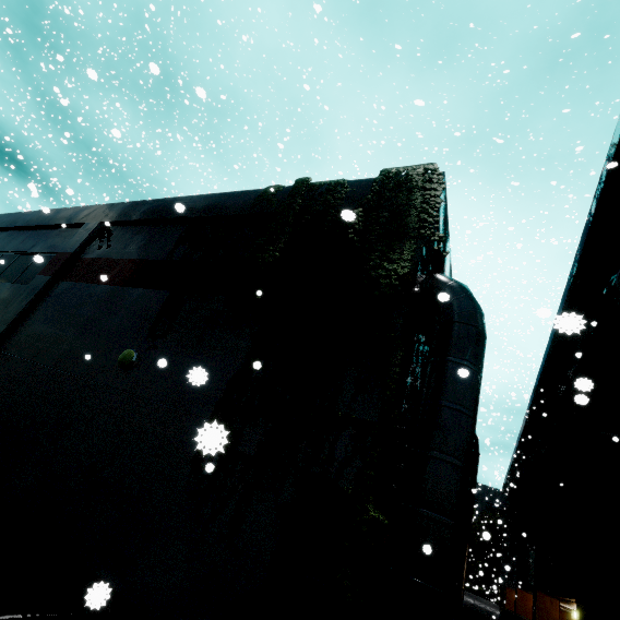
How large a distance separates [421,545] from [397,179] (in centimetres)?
659

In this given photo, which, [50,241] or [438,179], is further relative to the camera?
[50,241]

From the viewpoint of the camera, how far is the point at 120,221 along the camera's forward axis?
11.5m

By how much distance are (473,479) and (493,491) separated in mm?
51187

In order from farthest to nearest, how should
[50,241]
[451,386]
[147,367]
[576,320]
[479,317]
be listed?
[50,241]
[147,367]
[479,317]
[451,386]
[576,320]

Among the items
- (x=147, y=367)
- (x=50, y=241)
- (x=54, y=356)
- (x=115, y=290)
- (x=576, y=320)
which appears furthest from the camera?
(x=50, y=241)

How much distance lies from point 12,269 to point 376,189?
14028mm

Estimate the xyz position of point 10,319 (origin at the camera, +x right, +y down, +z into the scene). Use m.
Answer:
(-8.80, 0.27, 10.16)

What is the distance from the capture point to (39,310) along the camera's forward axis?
10.3 meters

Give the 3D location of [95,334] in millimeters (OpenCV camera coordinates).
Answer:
(-5294, 604, 8570)

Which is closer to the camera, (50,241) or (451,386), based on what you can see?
(451,386)

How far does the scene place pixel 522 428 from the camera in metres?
27.0

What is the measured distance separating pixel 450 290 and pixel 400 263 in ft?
5.52

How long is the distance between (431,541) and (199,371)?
4.26 m

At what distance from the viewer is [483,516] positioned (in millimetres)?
48329

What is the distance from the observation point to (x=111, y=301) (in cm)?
918

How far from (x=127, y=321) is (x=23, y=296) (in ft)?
16.6

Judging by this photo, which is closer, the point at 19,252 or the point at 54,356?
the point at 54,356

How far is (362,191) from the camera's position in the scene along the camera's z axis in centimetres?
781

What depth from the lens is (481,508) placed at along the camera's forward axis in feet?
171

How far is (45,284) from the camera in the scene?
10735 mm

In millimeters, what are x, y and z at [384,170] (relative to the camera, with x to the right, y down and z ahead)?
(1666, -3092, 7783)

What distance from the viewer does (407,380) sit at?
23.5 feet
